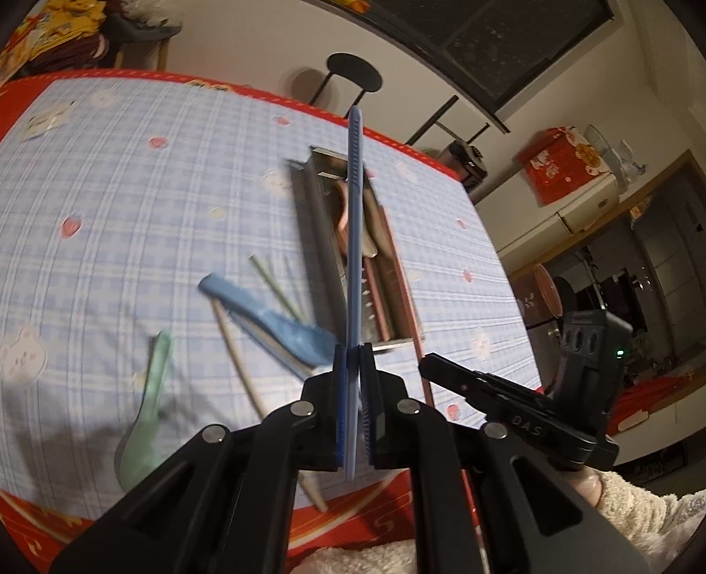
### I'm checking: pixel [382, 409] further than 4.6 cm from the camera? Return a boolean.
true

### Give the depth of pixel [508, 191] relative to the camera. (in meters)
1.720 m

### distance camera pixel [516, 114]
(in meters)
1.329 m

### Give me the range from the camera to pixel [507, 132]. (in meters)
1.448 m

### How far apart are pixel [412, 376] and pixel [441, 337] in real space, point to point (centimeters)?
9.3 cm

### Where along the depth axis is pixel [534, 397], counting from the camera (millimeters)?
191 mm

